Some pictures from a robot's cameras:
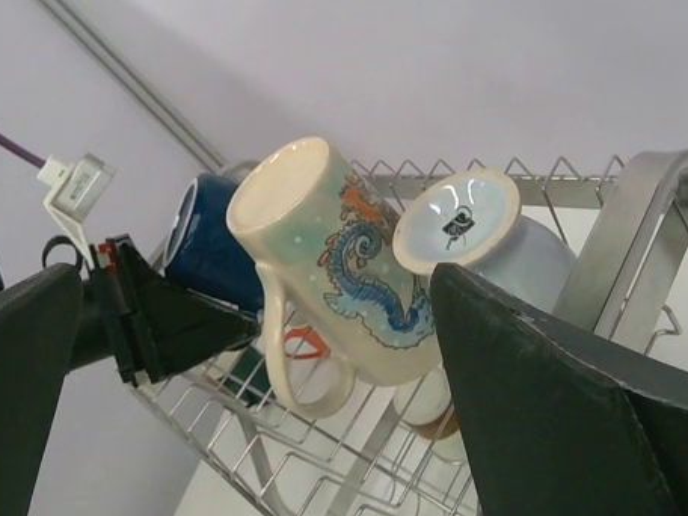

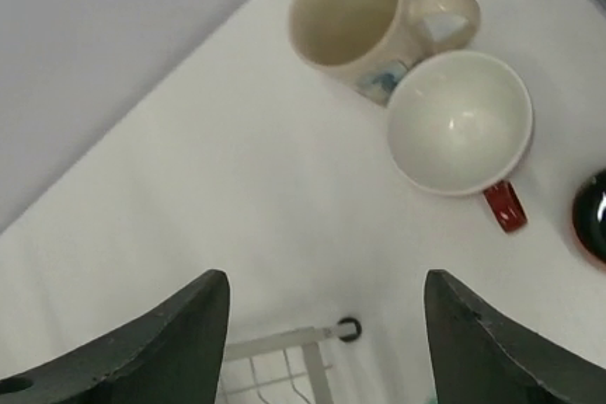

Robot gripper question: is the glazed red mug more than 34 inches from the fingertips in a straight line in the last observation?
No.
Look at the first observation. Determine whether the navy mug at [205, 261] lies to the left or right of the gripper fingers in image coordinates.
Left.
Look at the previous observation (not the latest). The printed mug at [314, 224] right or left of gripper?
Right.
